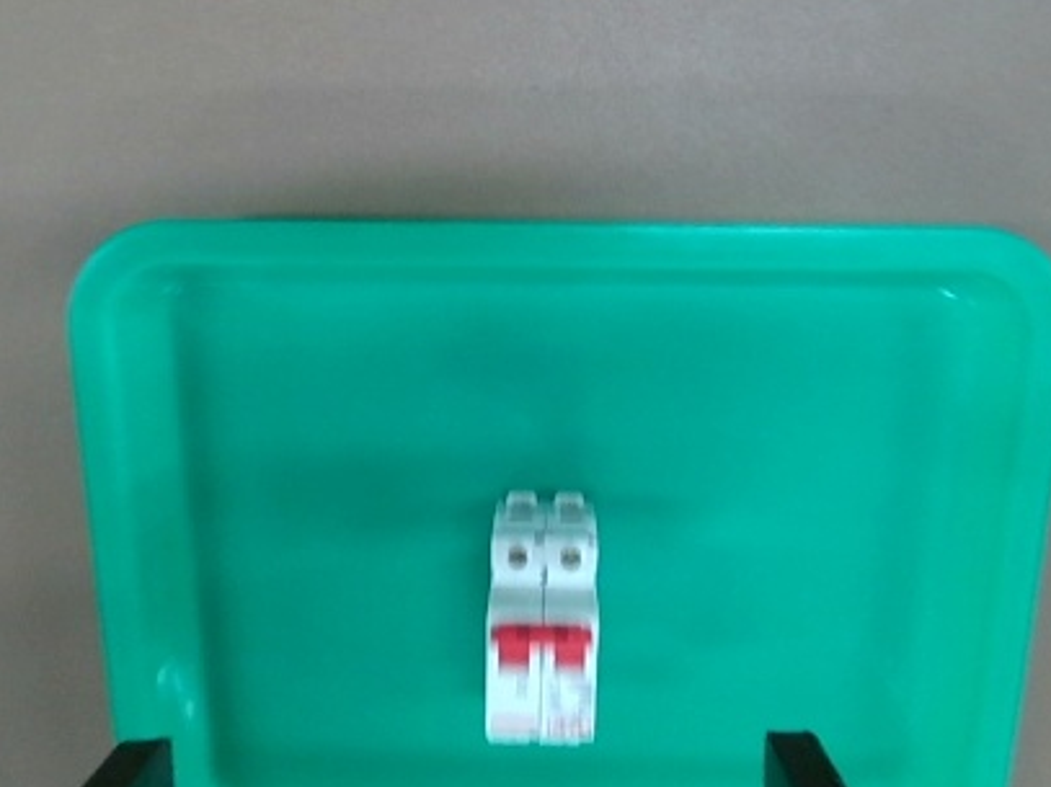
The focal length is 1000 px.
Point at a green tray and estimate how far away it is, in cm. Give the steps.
Location: (801, 421)
Endpoints: (96, 561), (1036, 572)
Apparent span = sqrt((1036 - 96)**2 + (572 - 561)**2) = 940 px
Real span ~ 33.0 cm
Depth = focal length * real span / apparent span = 1000 * 33.0 / 940 = 35.1 cm
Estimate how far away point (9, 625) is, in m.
0.381
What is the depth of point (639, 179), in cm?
33.3
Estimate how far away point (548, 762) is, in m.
0.393
